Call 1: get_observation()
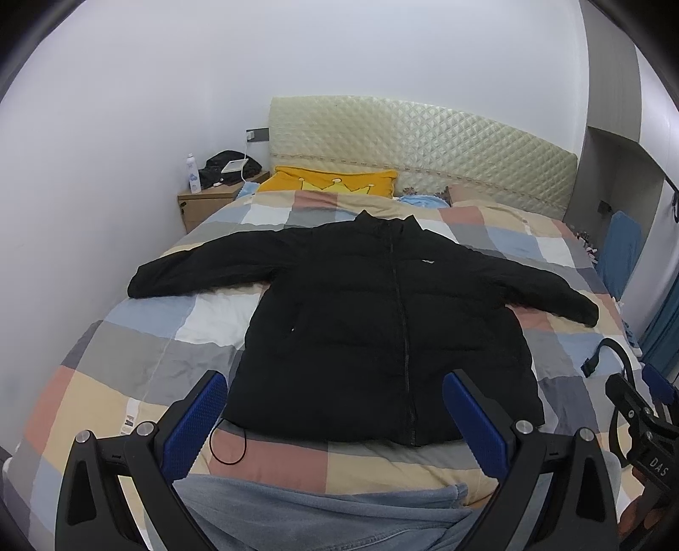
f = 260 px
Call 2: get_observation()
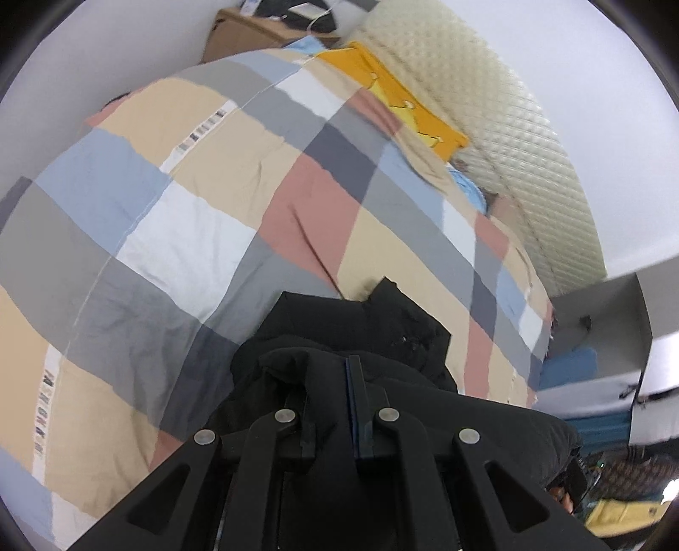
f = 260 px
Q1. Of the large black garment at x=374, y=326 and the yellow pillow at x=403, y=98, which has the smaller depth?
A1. The large black garment is in front.

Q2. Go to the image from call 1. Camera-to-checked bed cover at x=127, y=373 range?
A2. Close to 39.6 centimetres.

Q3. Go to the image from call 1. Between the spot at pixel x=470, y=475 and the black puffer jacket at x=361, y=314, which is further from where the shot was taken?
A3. The farther one is the black puffer jacket at x=361, y=314.

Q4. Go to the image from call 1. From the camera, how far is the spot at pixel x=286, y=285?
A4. Roughly 58.0 centimetres.

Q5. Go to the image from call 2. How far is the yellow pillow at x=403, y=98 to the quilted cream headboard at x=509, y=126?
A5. It comes to 46.7 centimetres.

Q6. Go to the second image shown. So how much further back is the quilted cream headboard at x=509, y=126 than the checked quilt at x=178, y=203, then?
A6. Close to 38.6 centimetres.

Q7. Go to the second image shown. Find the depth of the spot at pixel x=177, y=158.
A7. It's 34.2 centimetres away.

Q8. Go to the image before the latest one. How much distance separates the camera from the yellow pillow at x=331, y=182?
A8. Somewhere near 111.1 centimetres.

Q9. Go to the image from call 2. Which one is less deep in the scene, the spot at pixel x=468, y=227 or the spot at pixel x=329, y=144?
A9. The spot at pixel x=329, y=144, it seems.

